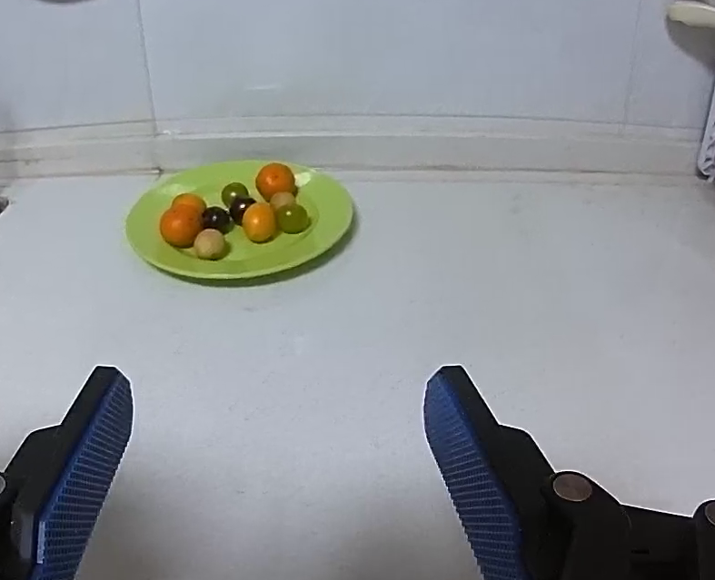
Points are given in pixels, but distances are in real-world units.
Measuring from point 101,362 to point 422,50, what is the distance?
0.449m

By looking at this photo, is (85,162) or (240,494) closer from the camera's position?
(240,494)

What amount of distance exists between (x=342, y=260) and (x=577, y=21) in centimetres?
38.4

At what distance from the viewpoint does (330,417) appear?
353 mm

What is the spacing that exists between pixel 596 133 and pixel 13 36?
718 mm

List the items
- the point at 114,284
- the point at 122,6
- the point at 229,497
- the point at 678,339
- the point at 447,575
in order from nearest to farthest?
the point at 447,575
the point at 229,497
the point at 678,339
the point at 114,284
the point at 122,6

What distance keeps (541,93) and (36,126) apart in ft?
2.032

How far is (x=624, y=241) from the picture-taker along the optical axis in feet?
1.719

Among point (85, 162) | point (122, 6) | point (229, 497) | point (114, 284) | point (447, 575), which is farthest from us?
point (85, 162)

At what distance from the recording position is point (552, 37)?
0.559 m

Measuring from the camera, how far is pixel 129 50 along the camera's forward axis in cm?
54.8

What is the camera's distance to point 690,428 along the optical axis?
0.338 m

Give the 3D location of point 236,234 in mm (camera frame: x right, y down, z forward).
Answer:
(-112, -51, 512)

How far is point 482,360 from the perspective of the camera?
39.6cm

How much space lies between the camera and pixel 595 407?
358 millimetres

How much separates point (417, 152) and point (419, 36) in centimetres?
13.3

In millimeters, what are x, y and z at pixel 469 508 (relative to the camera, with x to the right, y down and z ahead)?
(21, 39, 94)

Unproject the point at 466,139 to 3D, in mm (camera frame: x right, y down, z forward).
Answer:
(128, -169, 618)

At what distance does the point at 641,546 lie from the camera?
7.4 cm

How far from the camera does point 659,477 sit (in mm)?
309

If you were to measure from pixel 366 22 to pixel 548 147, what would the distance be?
25.9 cm

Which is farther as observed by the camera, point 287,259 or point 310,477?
point 287,259
